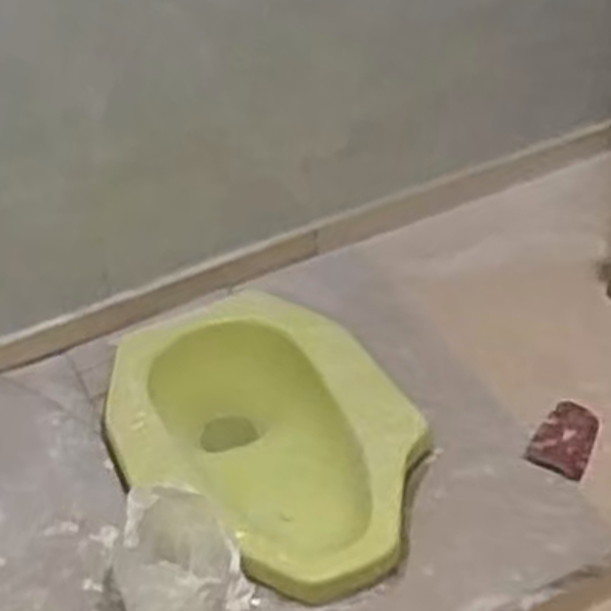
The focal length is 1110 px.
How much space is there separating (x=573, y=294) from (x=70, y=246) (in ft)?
2.32

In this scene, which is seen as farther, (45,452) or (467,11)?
(467,11)

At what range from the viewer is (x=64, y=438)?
1407 millimetres

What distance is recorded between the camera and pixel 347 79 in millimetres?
1528

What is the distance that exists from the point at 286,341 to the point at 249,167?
0.812ft

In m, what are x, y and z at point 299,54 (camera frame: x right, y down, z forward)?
(-0.009, -0.329, 1.453)

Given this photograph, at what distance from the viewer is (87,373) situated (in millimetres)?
1481

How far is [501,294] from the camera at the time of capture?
1604 mm

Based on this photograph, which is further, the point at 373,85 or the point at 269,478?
the point at 373,85

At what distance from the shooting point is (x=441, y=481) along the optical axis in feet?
4.46

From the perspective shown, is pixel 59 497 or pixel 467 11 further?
pixel 467 11

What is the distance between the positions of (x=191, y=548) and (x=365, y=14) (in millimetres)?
733

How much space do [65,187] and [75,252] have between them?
3.91 inches

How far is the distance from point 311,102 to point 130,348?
41.7 centimetres

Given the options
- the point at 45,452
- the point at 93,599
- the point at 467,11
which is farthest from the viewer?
the point at 467,11

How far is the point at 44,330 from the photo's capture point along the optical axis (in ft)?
4.89

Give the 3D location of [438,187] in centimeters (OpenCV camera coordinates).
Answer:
(19.8, -17.8, 170.6)

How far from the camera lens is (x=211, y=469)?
132.0 centimetres

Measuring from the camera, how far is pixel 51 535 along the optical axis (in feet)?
4.31

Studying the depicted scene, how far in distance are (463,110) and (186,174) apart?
44.2 centimetres

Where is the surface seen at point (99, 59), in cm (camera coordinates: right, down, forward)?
(-24.6, -29.5, 130.3)

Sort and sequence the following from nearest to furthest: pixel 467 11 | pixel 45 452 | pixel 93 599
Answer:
pixel 93 599
pixel 45 452
pixel 467 11

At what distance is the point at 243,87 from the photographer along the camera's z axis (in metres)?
1.44
